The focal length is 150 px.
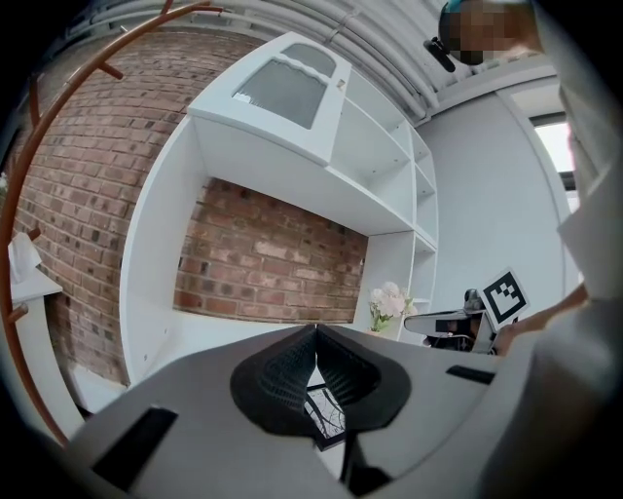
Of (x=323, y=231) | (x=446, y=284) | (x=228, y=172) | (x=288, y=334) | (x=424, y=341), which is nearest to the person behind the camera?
(x=288, y=334)

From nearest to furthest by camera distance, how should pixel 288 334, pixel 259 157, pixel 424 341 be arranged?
pixel 288 334
pixel 424 341
pixel 259 157

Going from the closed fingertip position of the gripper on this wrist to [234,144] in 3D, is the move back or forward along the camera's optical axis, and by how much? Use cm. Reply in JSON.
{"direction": "forward", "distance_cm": 13.4}

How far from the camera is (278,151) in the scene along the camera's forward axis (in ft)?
0.840

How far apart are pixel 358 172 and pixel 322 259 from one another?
45.4 cm

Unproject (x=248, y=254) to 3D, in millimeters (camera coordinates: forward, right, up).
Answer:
(494, -224, -14)

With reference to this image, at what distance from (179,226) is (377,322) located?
1.999ft

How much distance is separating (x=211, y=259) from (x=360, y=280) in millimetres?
678

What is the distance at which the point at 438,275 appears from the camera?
799 millimetres

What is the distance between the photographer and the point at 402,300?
368mm

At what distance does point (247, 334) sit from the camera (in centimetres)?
41.1

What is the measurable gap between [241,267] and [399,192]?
0.674 meters

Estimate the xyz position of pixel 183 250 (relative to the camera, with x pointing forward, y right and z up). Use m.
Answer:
(0.388, -0.417, 0.000)

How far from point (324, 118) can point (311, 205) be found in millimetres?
259

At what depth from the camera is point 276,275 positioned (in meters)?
0.542

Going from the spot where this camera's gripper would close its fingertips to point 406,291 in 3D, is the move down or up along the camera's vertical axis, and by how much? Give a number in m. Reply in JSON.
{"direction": "down", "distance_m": 0.085}

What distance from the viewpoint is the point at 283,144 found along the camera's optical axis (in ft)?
0.778

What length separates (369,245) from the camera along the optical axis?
644mm

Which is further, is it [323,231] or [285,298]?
[323,231]

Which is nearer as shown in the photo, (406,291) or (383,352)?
(383,352)

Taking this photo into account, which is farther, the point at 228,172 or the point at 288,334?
the point at 228,172

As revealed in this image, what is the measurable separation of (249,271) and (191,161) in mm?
373

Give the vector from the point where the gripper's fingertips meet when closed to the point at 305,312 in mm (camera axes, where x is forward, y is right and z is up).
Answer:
(485, -40, -206)

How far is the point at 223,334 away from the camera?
0.375 m

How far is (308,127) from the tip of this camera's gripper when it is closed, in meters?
0.338

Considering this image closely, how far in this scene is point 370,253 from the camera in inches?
24.68

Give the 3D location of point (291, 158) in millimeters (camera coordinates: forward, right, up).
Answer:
(270, -43, 188)
